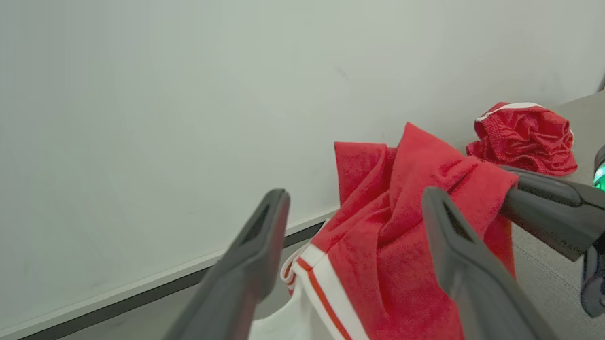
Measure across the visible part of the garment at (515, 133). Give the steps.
Real size ≈ 16.1 cm
Opposite edges: (474, 125), (571, 145)
Size in pixels = √((571 − 474)² + (145 − 125)²) = 99 px
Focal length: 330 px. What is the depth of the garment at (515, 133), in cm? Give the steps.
Distance = focal length × real size ÷ size in pixels = 330 × 16.1 ÷ 99 = 53.7 cm
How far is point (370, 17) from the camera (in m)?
0.690
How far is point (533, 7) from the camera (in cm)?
96.6
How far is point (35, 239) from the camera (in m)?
0.538
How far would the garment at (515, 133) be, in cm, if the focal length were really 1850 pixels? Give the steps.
Distance = focal length × real size ÷ size in pixels = 1850 × 16.1 ÷ 99 = 300.9 cm
